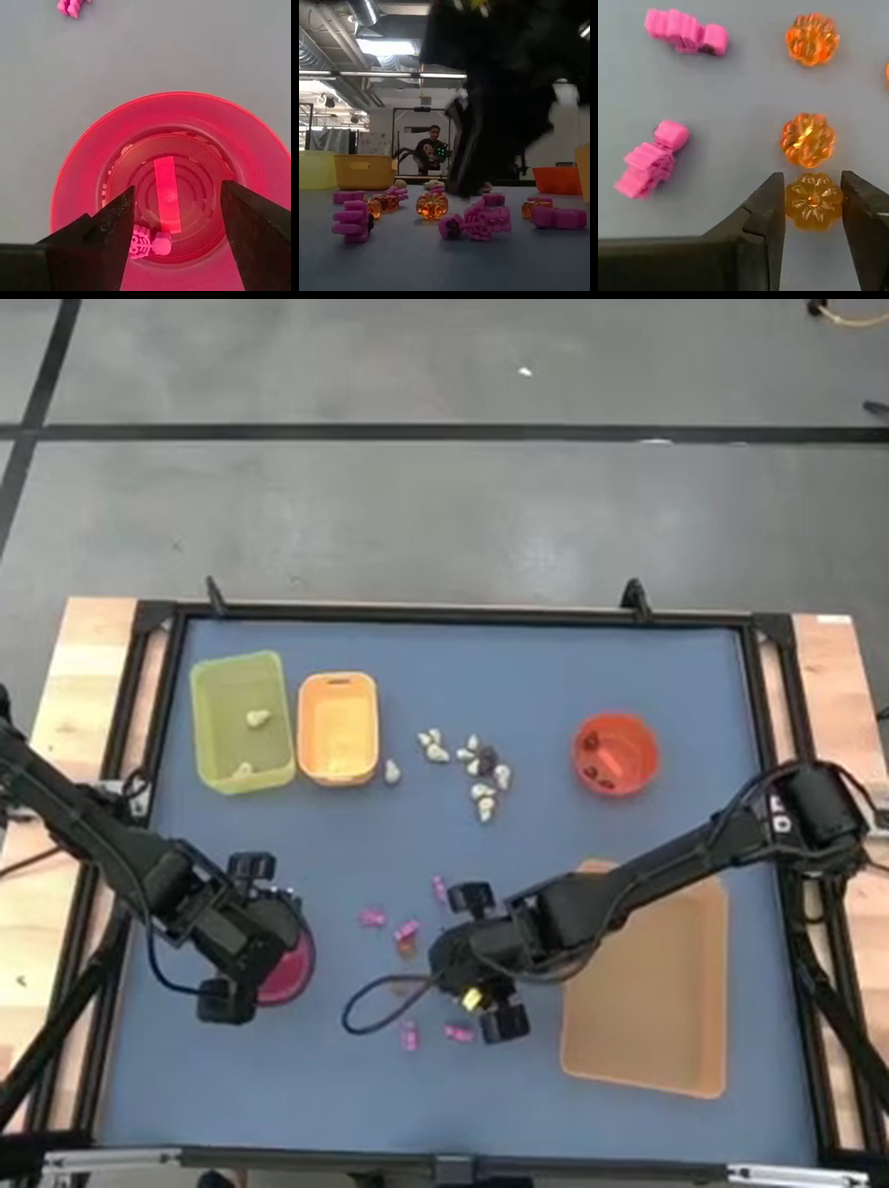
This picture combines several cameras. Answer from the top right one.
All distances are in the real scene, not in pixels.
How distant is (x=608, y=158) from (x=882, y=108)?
0.413 ft

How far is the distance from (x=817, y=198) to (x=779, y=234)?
2.5 centimetres

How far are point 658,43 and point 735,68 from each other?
0.131 ft

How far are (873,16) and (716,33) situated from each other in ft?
0.247

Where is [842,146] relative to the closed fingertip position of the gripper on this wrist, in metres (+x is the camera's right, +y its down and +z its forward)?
(0.016, -0.018, 0.006)

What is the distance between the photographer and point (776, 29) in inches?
4.91

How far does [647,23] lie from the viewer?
0.121 meters

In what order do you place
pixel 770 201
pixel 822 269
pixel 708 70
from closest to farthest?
pixel 770 201, pixel 822 269, pixel 708 70

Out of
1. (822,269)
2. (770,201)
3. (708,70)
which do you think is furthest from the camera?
(708,70)

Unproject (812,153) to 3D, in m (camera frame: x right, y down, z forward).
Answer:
(0.028, 0.003, 0.103)

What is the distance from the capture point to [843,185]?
0.309 feet

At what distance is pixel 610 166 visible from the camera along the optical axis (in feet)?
0.421

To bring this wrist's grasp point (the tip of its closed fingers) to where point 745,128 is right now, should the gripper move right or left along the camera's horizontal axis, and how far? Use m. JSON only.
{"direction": "left", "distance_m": 0.027}

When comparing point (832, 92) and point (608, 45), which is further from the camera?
point (608, 45)

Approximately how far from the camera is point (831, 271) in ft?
0.348

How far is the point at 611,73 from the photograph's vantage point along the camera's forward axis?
13.5 centimetres

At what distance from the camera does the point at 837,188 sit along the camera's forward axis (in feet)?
0.309

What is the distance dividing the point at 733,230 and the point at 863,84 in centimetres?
9.1

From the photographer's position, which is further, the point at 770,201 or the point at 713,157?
the point at 713,157

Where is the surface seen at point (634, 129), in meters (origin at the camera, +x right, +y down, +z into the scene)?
(-0.049, -0.008, 0.129)

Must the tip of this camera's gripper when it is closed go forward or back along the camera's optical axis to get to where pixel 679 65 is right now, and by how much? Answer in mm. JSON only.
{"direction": "forward", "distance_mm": 24}

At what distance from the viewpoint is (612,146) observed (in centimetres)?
13.0

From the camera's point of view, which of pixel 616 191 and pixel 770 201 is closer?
pixel 770 201

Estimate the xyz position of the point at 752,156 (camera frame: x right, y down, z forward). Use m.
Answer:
(0.005, 0.005, 0.118)

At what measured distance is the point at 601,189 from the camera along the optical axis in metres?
0.127

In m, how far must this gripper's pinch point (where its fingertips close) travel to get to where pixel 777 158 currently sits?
0.021

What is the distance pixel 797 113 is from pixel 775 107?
0.010m
